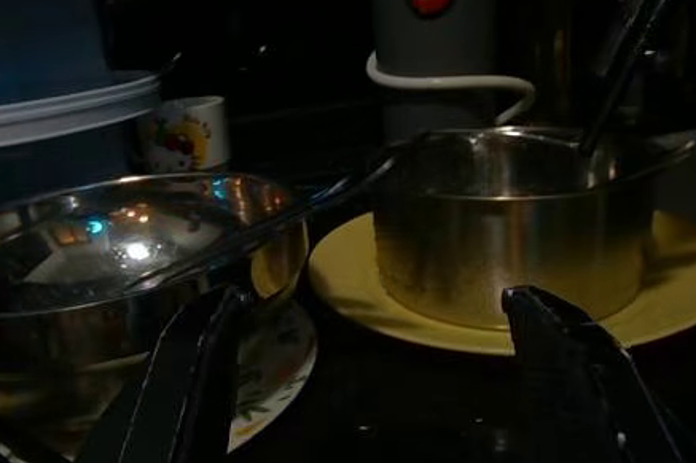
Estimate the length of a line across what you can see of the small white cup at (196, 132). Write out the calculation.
Actual size ≈ 7.3 cm
Endpoints: (142, 138), (226, 130)
Size in pixels = sqrt((226 - 142)^2 + (138 - 130)^2) = 84 px
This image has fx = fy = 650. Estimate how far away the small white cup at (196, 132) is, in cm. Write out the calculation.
Distance from the camera = focal length * actual size / size in pixels = 650 * 7.3 / 84 = 56.5 cm
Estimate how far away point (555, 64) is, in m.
0.649
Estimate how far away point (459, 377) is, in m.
0.276
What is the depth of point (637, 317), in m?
0.290
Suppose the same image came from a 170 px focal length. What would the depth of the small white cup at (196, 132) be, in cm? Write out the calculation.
Distance from the camera = focal length * actual size / size in pixels = 170 * 7.3 / 84 = 14.8 cm
